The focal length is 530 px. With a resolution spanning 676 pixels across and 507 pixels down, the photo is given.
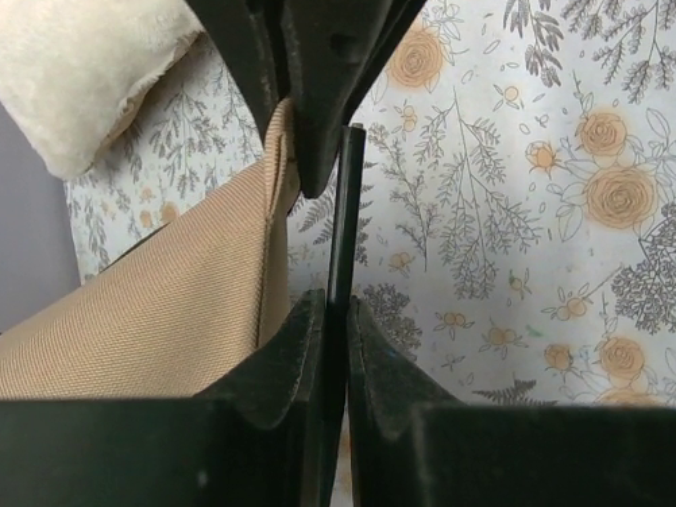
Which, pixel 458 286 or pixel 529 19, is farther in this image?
pixel 458 286

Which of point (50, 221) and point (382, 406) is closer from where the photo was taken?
point (382, 406)

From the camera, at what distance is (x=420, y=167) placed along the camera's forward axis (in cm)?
39.8

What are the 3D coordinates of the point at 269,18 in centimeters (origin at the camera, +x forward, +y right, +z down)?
(11.1, -1.5, -5.0)

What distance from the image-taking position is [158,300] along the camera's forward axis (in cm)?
14.5

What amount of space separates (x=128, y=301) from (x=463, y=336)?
30.2 centimetres

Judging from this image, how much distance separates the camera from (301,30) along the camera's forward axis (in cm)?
10.6

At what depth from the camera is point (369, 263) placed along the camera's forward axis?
1.425 feet

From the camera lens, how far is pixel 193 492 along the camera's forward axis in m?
0.035

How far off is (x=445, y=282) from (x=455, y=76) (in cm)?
15.1

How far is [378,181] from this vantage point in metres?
0.418

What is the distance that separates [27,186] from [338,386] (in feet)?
2.025

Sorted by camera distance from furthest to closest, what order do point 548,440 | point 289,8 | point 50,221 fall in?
1. point 50,221
2. point 289,8
3. point 548,440

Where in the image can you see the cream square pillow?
(55,37)

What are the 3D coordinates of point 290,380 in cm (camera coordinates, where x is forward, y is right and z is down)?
(8.7, -0.8, 2.1)

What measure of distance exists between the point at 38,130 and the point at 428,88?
1.218 feet

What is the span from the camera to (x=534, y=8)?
33.9 cm

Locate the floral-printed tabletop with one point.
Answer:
(622, 212)

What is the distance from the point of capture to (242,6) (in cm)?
10.4
